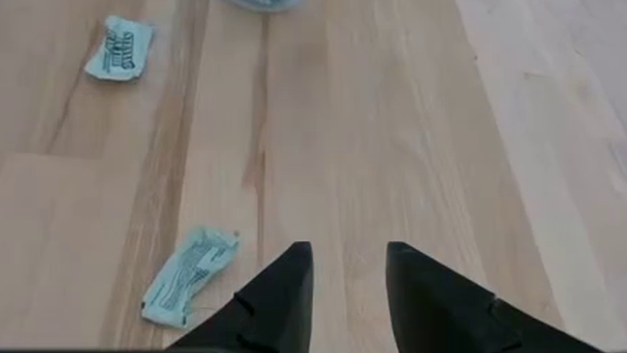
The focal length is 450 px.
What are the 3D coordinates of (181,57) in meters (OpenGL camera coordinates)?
(-0.091, 0.082, -0.306)

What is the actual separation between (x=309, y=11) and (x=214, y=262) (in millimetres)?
240

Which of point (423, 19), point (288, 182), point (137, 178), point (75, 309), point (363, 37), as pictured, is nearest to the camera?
point (75, 309)

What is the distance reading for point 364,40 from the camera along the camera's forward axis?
373 mm

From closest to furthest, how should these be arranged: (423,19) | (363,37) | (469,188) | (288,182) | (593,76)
(288,182) < (469,188) < (363,37) < (423,19) < (593,76)

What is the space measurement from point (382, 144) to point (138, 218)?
0.167 m

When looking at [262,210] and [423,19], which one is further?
[423,19]

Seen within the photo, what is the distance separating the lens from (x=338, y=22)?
1.235 feet

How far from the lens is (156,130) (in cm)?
26.8

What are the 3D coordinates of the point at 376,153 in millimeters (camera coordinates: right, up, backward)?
(43, 15, -307)

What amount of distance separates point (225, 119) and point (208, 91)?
25 mm

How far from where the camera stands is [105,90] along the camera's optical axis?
10.77 inches

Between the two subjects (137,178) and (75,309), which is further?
(137,178)

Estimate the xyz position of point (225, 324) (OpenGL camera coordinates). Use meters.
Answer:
(-0.013, -0.022, -0.065)

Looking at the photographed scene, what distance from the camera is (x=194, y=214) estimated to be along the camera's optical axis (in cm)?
24.4

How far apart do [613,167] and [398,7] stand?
9.01 inches

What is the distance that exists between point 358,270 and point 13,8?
10.98 inches

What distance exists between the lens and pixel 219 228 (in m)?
0.244

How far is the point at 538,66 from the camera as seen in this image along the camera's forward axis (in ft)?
1.394

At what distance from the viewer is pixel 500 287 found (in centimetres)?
27.4

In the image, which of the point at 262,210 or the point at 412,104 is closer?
the point at 262,210

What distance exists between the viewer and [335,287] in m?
0.243

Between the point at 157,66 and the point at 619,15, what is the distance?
538mm
